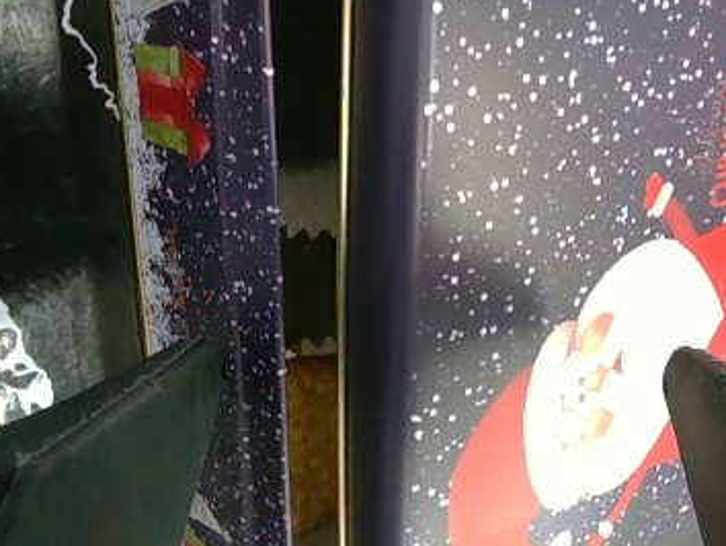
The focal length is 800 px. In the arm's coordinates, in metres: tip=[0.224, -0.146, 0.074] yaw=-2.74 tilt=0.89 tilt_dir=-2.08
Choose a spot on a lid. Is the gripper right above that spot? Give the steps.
Lid: at (610, 95)
Going straight down, the gripper lands at: (441, 365)
Offset right in the image ≈ 0.032 m
Offset up in the image ≈ 0.048 m
Image right, in the arm's axes = (cos(yaw), sin(yaw)) = (cos(-2.74), sin(-2.74)) = (-0.920, -0.391)
Image up, in the arm's axes = (-sin(yaw), cos(yaw)) = (0.391, -0.920)
Move = offset right × image right + offset up × image up = 0.032 × (-0.920, -0.391) + 0.048 × (0.391, -0.920) = (-0.011, -0.057) m
Target = tip + move = (0.224, -0.146) + (-0.011, -0.057) = (0.213, -0.203) m
Length of the move = √((-0.011)² + (-0.057)²) = 0.058 m
Lined up (within 0.02 m)? 0.058 ≥ 0.02, so no
